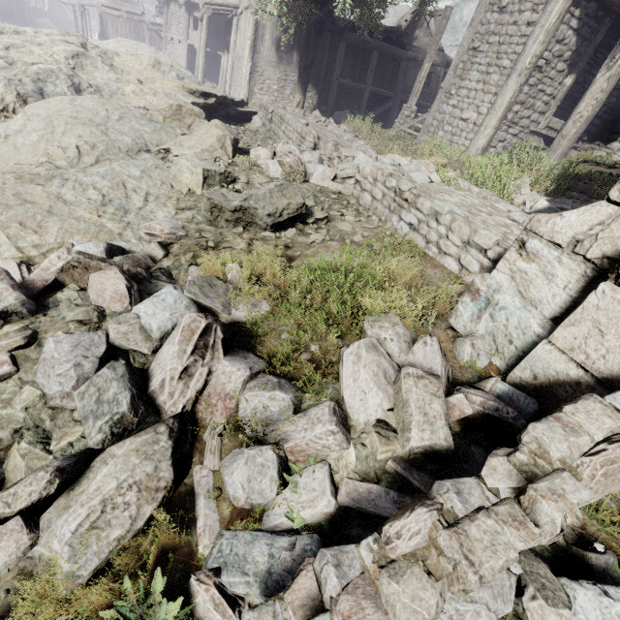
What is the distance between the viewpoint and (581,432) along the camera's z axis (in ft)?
3.86

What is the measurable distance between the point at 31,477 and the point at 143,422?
1.81 feet

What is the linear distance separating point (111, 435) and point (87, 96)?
9.74 m

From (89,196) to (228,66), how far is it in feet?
82.6

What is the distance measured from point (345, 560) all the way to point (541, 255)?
2313 mm

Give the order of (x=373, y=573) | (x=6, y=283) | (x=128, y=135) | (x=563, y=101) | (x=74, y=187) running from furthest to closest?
(x=563, y=101)
(x=128, y=135)
(x=74, y=187)
(x=6, y=283)
(x=373, y=573)

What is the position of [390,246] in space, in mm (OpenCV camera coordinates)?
(1014, -796, 3887)

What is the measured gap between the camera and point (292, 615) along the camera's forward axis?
3.62 feet

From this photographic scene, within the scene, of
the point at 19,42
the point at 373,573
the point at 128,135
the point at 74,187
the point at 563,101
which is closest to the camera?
the point at 373,573

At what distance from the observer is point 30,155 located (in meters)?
5.41

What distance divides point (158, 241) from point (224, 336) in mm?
2143

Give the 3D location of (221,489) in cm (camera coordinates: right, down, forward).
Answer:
(-50, 101, 174)

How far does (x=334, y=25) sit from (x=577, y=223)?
81.2ft

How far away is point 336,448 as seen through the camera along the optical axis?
174 cm

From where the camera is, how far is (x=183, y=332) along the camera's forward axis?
2035 mm

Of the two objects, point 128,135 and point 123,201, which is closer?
point 123,201

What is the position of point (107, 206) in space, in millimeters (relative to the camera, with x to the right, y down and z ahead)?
(-2575, -1309, 3934)

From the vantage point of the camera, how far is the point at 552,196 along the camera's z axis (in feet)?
22.2

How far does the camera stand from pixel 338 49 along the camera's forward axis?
18.8 m

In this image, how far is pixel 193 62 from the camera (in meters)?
30.1

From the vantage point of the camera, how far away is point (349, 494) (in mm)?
1579

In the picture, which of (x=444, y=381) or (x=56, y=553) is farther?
(x=444, y=381)

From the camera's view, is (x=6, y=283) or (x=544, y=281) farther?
(x=6, y=283)
